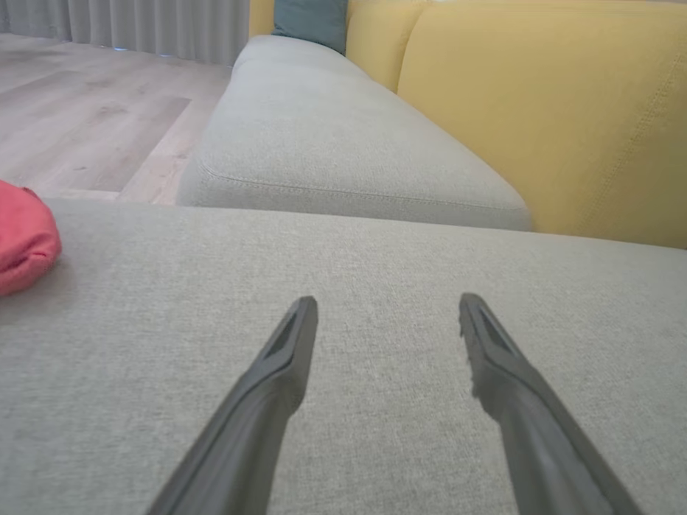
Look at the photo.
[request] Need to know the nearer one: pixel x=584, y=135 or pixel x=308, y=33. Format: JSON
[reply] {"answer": "pixel x=584, y=135"}
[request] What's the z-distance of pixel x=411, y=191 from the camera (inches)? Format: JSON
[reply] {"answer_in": 20.8}
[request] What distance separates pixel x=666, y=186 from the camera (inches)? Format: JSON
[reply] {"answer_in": 20.1}
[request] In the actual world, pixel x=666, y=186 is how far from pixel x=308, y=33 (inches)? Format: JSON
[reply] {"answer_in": 90.7}
